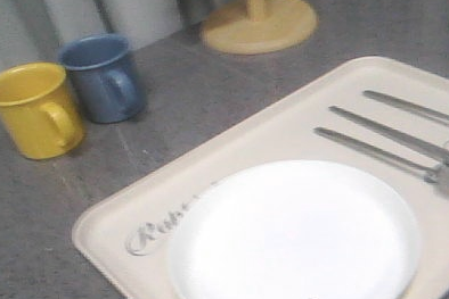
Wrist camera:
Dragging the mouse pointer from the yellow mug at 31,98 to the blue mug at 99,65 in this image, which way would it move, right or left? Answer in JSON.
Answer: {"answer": "right"}
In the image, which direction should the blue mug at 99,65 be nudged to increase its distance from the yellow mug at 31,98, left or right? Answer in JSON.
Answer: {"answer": "right"}
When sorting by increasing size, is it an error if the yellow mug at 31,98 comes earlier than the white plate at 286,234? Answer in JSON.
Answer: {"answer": "no"}
